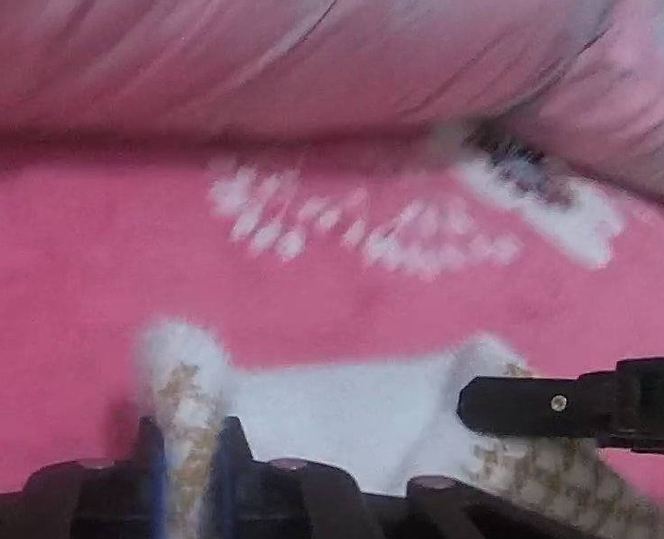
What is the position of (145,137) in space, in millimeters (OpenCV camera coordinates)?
(-88, -64, 311)

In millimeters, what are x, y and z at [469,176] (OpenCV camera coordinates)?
(102, -66, 480)

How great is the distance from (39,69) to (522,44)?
0.312 m

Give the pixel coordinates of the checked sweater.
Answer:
(370,408)

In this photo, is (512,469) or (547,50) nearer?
(512,469)

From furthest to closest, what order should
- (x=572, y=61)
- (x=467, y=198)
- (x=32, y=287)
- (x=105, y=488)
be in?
(x=572, y=61)
(x=467, y=198)
(x=32, y=287)
(x=105, y=488)

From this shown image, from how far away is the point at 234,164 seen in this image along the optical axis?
13.20 inches

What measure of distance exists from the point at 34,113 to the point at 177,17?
0.074m

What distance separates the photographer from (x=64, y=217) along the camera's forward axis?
24.8cm

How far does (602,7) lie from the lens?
51.4cm

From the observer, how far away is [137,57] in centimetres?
26.2

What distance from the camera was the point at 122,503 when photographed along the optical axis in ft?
0.312

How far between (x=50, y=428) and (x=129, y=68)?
0.516ft

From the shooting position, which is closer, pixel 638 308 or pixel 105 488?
pixel 105 488

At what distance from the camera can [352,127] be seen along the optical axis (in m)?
0.392

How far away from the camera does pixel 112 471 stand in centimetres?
10.0

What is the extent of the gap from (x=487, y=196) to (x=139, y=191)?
0.270 meters

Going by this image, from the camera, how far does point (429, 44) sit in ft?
1.179
